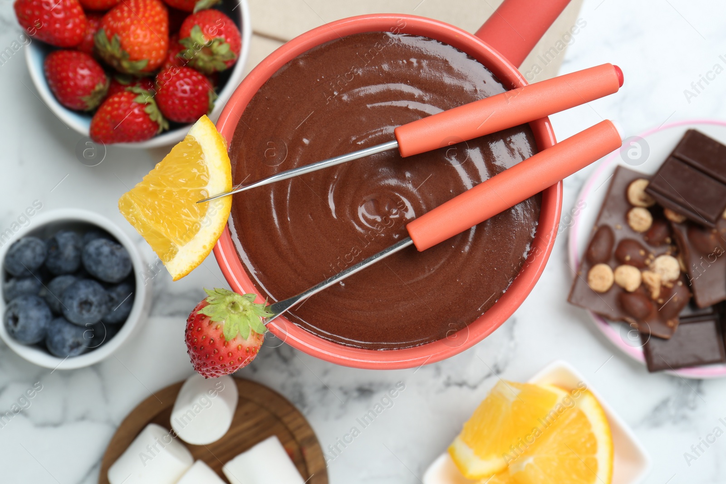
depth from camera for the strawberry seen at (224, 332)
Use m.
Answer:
It's 0.293 m away.
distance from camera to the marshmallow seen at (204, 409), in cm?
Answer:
It's about 37.5 cm away.
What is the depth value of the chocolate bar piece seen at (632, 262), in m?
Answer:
The camera is 0.402 m from the chocolate bar piece seen at (632, 262).
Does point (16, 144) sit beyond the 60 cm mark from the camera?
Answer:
no
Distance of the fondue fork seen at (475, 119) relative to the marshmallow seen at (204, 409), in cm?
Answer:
About 19.3 cm apart.
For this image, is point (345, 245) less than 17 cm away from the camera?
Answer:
no
